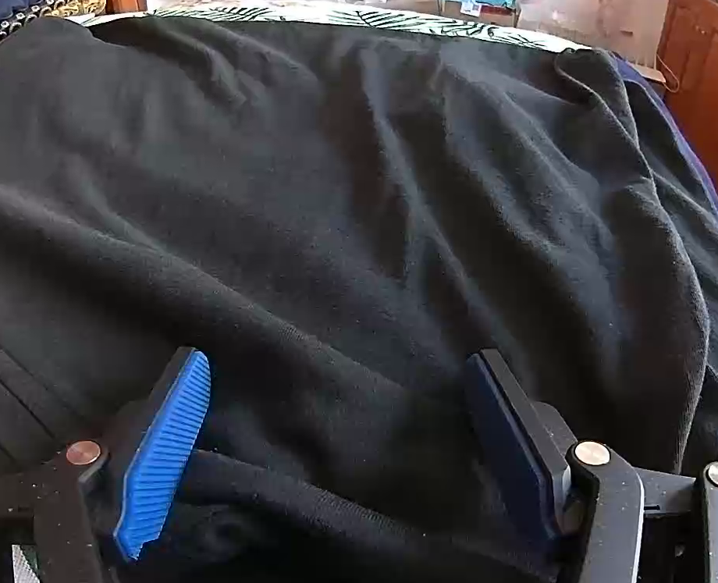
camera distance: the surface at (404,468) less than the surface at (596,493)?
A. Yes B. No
B. No
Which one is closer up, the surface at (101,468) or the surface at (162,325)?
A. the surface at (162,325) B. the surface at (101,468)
B. the surface at (101,468)
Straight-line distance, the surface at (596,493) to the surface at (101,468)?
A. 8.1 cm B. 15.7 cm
A. 8.1 cm
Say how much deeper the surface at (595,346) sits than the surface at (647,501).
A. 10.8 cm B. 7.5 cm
B. 7.5 cm
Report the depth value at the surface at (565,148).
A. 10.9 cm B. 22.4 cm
B. 22.4 cm
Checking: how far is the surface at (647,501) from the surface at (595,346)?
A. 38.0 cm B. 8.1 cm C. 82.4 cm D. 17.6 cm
B. 8.1 cm
